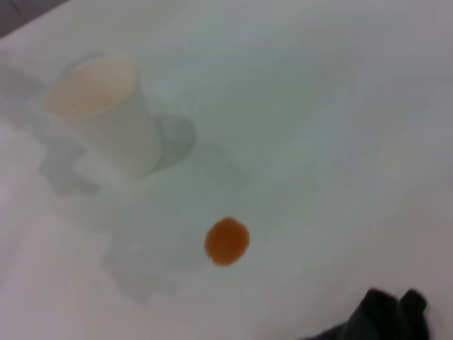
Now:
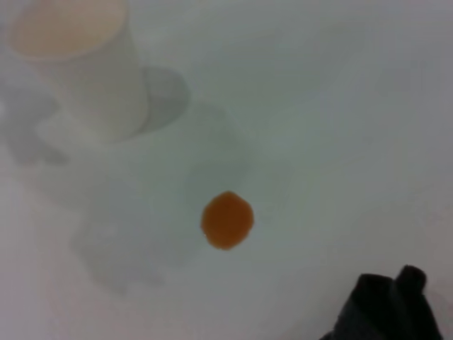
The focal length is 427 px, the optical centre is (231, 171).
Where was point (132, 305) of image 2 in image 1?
[147, 317]
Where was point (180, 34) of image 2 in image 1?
[187, 84]
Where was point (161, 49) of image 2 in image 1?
[171, 98]
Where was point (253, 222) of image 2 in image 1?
[249, 242]
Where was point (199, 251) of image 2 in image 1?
[203, 268]
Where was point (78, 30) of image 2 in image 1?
[99, 89]
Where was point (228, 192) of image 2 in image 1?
[229, 217]
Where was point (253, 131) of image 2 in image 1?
[249, 163]
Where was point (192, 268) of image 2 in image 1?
[197, 283]
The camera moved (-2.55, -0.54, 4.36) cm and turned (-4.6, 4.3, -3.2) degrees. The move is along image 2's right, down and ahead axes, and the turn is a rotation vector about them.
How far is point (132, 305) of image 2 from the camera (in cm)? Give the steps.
Same point in image 1: (147, 317)
Lens distortion: small
Without the rotation = (147, 317) rotated by (4.6, -4.3, 3.2) degrees = (108, 276)
Parallax in y = 276 − 305 = -29 px
Pixels from centre = 276 − 171 = 105 px
Depth = (focal length × move down − pixels from centre × move ahead) ÷ parallax = (427 × (-0.54) − 105 × 4.36) ÷ (-29) = (-230.58 − 457.8) ÷ (-29) = -688.38 ÷ (-29) = 23.7 cm
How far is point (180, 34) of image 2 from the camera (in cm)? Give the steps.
Same point in image 1: (187, 84)
Lens distortion: small
Without the rotation = (187, 84) rotated by (4.6, -4.3, 3.2) degrees = (159, 43)
Parallax in x = 159 − 180 = -21 px
Pixels from centre = 159 − 231 = -72 px
Depth = (focal length × move right − pixels from centre × move ahead) ÷ parallax = (427 × (-2.55) − (-72) × 4.36) ÷ (-21) = (-1088.85 − (-313.92)) ÷ (-21) = -774.93 ÷ (-21) = 36.9 cm
